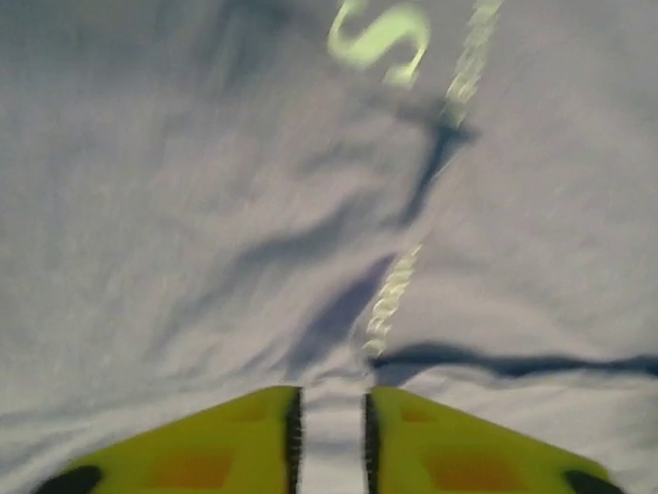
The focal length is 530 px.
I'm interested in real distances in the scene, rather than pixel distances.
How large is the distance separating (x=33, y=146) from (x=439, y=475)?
0.142 meters

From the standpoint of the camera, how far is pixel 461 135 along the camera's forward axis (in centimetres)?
19.0

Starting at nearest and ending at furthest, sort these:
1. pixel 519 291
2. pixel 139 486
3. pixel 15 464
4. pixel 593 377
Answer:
pixel 139 486 → pixel 15 464 → pixel 519 291 → pixel 593 377

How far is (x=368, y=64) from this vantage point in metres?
0.170

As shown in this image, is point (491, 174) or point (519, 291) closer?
point (491, 174)

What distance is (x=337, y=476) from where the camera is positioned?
23.7cm

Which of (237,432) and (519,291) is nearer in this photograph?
(237,432)

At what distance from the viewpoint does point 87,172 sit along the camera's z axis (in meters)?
0.159

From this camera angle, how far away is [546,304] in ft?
0.765

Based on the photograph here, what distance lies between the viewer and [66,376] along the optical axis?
18.3cm

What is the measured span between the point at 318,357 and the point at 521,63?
132mm

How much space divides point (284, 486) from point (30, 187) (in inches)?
5.09

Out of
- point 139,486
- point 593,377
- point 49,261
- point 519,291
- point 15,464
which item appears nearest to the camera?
point 139,486

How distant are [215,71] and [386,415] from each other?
0.119 meters

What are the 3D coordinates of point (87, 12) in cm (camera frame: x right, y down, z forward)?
(-6.7, -6.5, 14.2)

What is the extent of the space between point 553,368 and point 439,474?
0.201m

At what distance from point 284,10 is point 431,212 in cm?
8.9

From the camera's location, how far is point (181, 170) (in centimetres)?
16.7

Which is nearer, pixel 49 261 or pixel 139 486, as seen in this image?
pixel 139 486

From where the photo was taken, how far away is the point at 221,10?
0.152 m

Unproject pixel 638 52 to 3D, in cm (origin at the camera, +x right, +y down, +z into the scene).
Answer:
(11.7, -7.4, 19.7)

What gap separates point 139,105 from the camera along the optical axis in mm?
156

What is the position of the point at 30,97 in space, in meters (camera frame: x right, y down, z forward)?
(-0.085, -0.043, 0.147)
